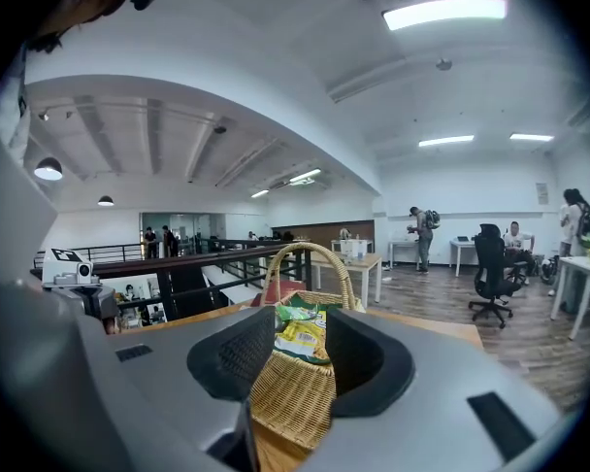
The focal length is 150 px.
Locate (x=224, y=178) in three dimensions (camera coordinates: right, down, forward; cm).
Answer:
(-278.4, -228.5, 528.3)

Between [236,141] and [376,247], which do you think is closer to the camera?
[236,141]

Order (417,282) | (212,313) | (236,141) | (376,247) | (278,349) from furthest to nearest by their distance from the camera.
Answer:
(376,247)
(236,141)
(417,282)
(212,313)
(278,349)

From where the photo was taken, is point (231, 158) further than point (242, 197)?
No

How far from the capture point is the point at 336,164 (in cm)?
212.8

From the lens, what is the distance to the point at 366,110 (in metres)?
2.246

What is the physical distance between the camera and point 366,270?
1412mm

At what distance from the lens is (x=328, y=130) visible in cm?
187.5

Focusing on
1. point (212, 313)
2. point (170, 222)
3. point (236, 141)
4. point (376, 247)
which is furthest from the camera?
point (170, 222)

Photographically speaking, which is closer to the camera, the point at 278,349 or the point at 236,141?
the point at 278,349

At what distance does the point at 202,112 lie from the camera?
203.4cm

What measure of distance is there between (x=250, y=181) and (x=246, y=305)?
606.5 cm

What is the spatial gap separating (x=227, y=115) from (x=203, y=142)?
296.4 cm

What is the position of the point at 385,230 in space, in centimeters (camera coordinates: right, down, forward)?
(274.3, -16.3, 401.8)

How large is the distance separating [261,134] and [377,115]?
107.67 inches

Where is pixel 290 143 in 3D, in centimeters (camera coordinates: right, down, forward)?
(-5.3, -109.0, 155.9)

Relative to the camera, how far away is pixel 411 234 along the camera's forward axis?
3549 millimetres

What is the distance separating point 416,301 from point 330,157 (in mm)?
2602

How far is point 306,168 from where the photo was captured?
4.792 metres

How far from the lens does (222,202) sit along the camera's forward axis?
6085mm

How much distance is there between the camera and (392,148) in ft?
10.775

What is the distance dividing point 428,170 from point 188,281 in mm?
8113

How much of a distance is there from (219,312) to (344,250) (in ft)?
5.877
